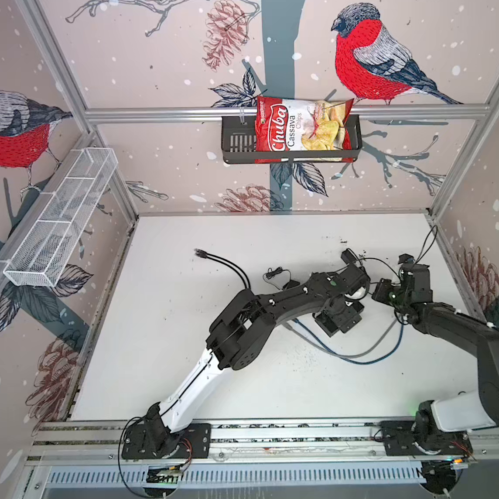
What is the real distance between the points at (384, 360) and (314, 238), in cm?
47.5
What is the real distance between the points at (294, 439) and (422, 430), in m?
0.287
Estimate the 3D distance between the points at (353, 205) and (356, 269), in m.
0.557
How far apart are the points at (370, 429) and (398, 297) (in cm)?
33.4
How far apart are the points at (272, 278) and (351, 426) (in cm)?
46.7
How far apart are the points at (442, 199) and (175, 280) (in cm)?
104.1
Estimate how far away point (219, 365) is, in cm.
58.7
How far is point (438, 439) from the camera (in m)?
0.681
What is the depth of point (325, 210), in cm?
129.3
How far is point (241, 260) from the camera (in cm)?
110.4
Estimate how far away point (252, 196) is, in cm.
124.7
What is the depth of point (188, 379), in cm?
62.2
